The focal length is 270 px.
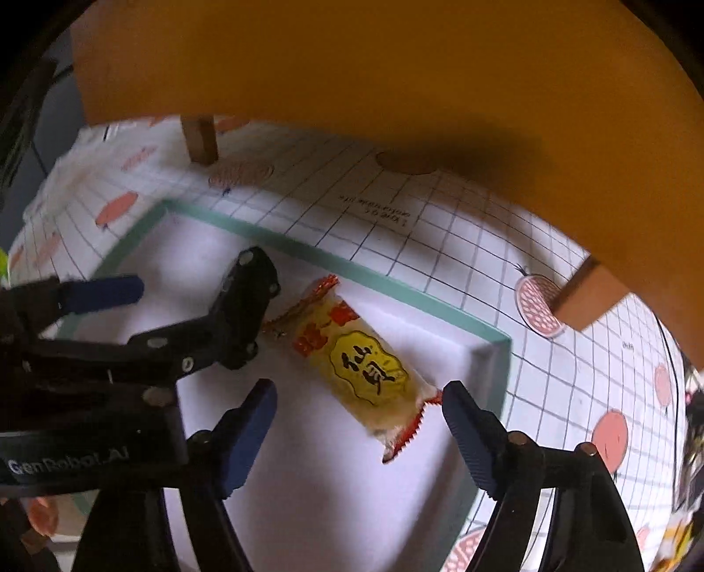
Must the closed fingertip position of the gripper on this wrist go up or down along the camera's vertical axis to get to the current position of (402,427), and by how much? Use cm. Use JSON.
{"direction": "down", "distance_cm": 2.6}

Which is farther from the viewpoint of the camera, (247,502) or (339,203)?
(339,203)

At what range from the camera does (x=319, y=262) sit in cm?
17.5

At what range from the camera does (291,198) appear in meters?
0.228

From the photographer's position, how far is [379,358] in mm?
143

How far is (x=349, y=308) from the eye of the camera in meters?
0.159

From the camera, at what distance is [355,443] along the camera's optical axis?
136 mm

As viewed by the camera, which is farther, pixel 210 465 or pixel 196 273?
pixel 196 273

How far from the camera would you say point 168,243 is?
18.9 centimetres

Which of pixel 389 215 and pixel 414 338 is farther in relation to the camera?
pixel 389 215

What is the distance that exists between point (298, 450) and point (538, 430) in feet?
0.526

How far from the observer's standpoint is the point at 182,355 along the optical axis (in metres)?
0.082

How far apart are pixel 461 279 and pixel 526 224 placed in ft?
0.469

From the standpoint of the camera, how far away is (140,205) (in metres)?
0.220

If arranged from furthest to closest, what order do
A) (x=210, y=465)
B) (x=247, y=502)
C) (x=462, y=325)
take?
(x=462, y=325)
(x=247, y=502)
(x=210, y=465)

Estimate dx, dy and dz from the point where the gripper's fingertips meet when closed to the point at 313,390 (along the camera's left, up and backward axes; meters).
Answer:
(0.025, -0.010, -0.019)

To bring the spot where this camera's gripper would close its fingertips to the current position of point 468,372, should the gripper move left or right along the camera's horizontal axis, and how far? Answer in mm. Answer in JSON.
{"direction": "right", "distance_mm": 71}

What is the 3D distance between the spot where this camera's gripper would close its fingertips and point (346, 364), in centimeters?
1.7

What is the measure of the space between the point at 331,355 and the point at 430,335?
0.066 m

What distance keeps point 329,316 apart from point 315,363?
0.028 m

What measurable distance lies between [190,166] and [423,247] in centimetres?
28.7

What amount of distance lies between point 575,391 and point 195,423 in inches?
10.89

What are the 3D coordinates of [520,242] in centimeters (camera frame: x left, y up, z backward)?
(-16.9, 6.7, -23.6)

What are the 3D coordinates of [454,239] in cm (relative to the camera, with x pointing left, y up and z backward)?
(-8.7, 6.0, -22.3)

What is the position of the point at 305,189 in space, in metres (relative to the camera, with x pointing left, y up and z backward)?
(0.047, 0.111, -0.236)

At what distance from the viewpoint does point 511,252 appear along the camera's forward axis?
0.225 meters

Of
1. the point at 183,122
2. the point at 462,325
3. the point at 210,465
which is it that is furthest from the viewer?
the point at 183,122
